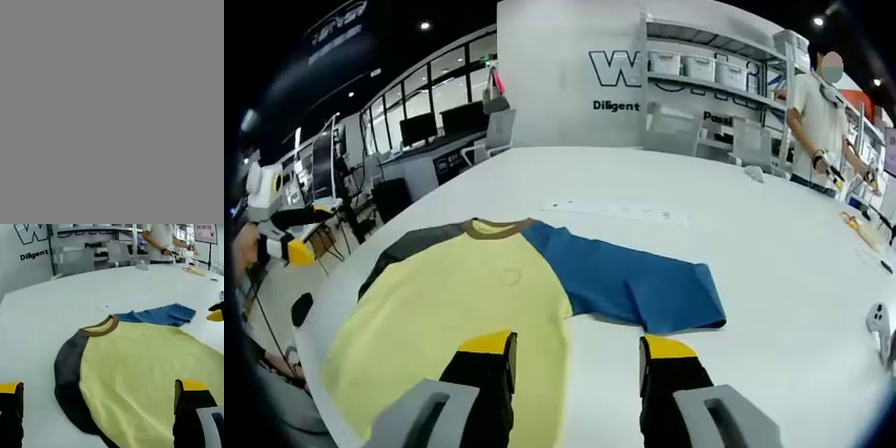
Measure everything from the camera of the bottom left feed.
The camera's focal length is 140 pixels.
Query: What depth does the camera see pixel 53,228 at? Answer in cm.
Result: 133.3 cm
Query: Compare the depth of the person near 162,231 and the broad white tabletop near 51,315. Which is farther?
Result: the person
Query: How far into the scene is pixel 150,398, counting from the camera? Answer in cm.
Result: 24.2 cm
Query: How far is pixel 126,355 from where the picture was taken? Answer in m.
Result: 0.330 m
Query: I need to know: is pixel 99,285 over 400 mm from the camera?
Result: yes
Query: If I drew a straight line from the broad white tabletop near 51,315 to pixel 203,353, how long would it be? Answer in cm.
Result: 53.1 cm
